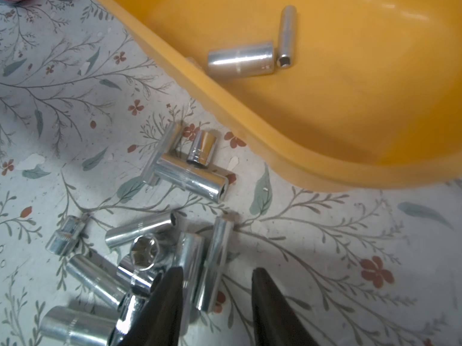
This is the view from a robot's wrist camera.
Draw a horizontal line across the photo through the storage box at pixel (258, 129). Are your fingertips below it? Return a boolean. True.
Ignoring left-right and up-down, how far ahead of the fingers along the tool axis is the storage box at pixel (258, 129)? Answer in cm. Around 0.6 cm forward.
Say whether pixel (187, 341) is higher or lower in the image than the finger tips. In the image, pixel (187, 341) appears lower than the finger tips.
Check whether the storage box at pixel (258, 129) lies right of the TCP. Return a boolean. True
